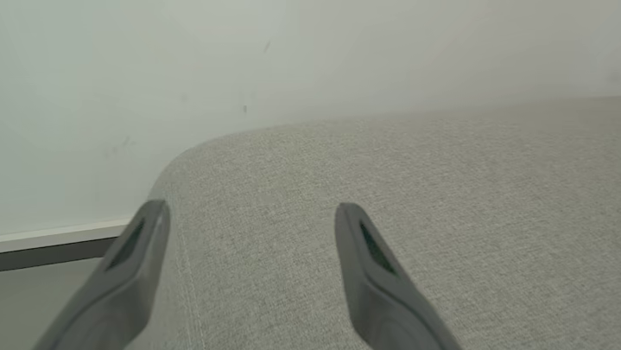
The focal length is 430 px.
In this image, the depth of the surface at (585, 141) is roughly 376 mm.
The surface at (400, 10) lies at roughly 649 mm from the camera.
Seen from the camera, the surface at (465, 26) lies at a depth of 703 mm.
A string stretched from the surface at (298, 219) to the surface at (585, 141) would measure 261 mm.
